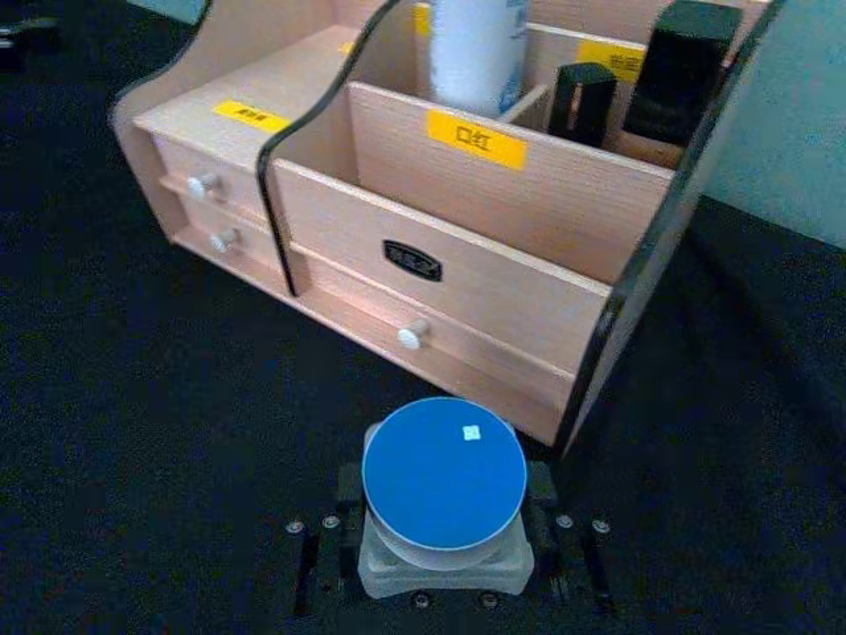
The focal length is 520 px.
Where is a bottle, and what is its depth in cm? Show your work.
Position in the image: (477, 33)
Opposite edges: (432, 58), (524, 58)
Apparent size = 524 - 432 = 92 px
True size ~ 4.1 cm
Depth = focal length * true size / apparent size = 520 * 4.1 / 92 = 23.2 cm
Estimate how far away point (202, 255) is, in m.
0.325
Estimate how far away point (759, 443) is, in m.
0.229
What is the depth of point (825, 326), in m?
0.270
